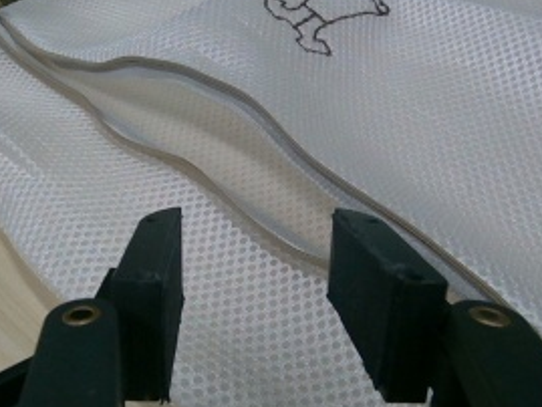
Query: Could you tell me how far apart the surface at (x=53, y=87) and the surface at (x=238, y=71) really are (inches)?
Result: Around 4.5 inches, point to point.
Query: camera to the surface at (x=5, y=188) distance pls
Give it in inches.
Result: Somewhere near 7.0 inches.
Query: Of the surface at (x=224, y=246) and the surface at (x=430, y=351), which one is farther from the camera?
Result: Probably the surface at (x=224, y=246).
